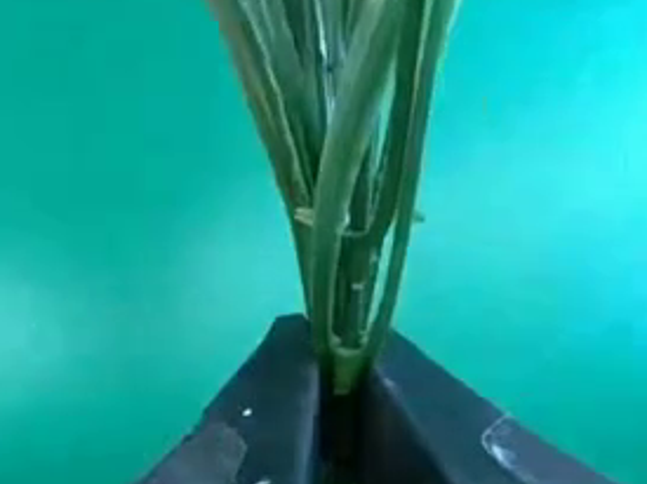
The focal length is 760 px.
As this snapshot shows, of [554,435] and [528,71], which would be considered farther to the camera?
[528,71]

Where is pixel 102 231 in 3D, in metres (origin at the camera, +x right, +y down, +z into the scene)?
(-0.065, -0.003, 0.217)

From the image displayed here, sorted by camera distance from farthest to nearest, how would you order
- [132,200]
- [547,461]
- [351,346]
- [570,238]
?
[570,238], [132,200], [351,346], [547,461]

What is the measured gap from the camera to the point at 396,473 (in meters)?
0.077

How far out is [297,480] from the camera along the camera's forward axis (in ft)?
0.207

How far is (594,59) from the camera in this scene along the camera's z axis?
0.313 meters

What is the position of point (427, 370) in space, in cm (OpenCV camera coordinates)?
(1.2, 1.5, 8.9)

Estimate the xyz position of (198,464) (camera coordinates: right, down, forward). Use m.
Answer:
(-0.011, 0.019, 0.065)

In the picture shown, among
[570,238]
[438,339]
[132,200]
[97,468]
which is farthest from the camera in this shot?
[570,238]

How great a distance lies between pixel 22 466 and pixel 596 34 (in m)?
0.268

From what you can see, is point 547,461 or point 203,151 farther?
point 203,151

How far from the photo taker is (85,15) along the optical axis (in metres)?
0.232

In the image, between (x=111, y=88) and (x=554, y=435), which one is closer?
(x=111, y=88)

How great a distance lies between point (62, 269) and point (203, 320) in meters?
0.043

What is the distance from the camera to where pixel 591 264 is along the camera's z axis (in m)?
0.286

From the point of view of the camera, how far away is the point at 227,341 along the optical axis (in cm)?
22.4

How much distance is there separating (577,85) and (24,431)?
0.237 metres

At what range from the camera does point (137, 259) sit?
0.220 m

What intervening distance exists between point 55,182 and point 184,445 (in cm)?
16.5

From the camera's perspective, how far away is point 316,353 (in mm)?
93

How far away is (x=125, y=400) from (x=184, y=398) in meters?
0.017

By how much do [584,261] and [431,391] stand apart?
0.219 m

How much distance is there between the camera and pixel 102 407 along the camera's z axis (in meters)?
0.205
